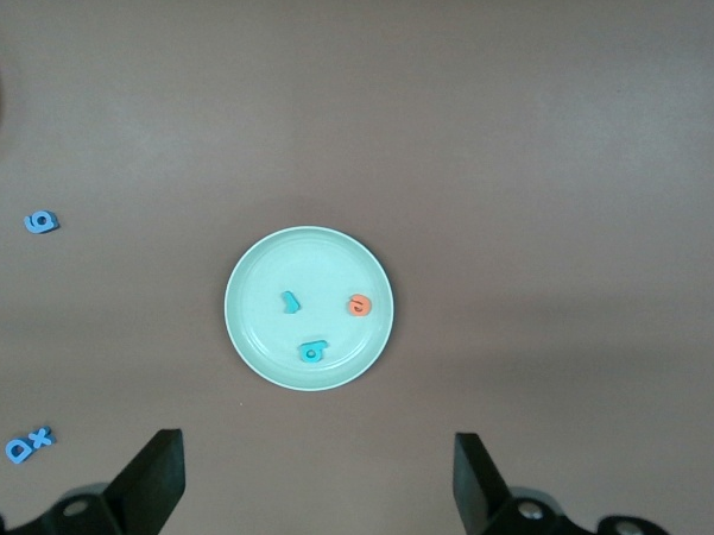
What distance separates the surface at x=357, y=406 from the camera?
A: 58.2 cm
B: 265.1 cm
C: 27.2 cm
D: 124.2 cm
A

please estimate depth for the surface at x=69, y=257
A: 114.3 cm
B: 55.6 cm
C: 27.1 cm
B

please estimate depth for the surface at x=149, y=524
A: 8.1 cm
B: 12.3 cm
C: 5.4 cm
B

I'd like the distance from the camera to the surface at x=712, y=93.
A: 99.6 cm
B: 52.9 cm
B

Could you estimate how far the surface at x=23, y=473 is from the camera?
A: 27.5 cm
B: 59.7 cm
B

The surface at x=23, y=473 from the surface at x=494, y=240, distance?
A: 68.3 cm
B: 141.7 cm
A

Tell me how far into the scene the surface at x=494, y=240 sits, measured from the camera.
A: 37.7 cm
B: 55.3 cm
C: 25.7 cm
B

